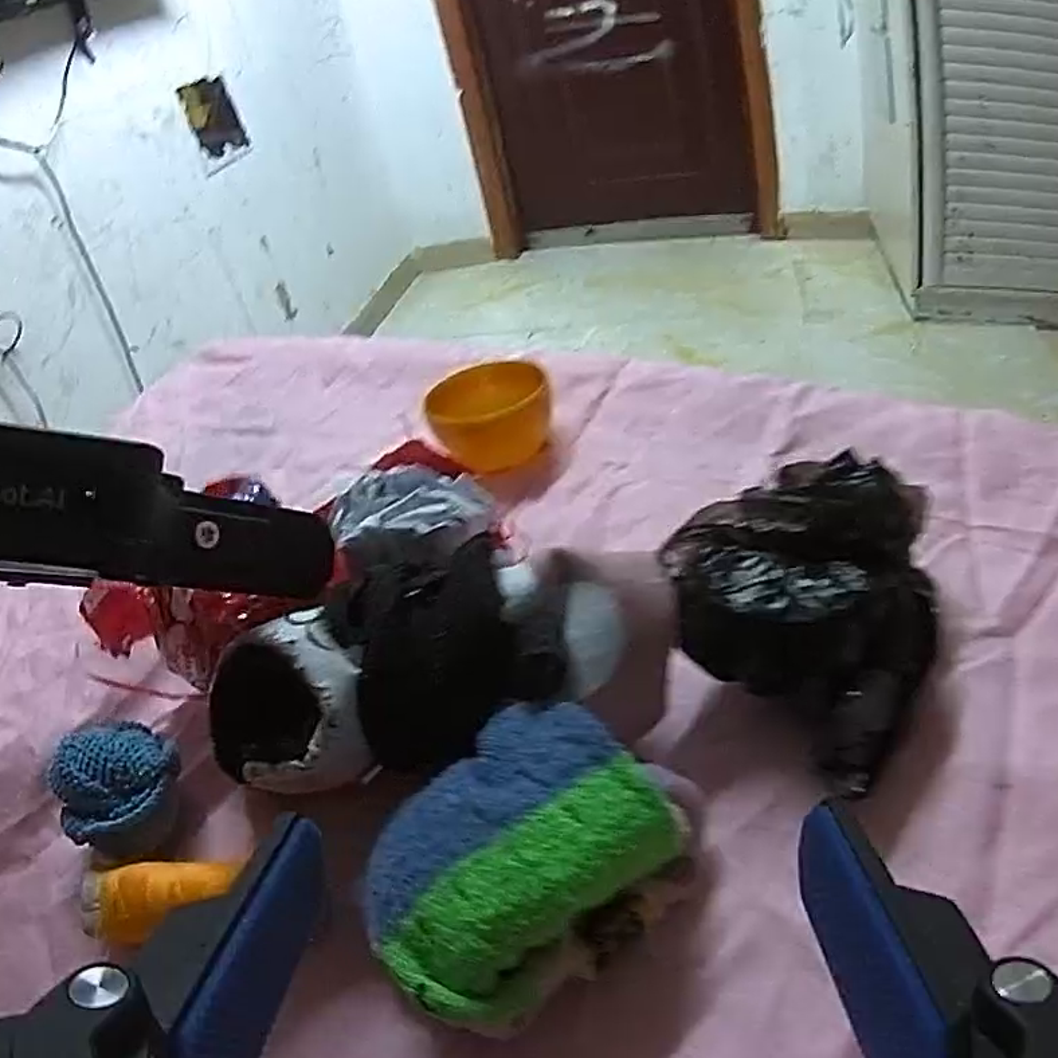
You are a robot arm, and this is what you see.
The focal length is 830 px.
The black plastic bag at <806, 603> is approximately six centimetres in width.
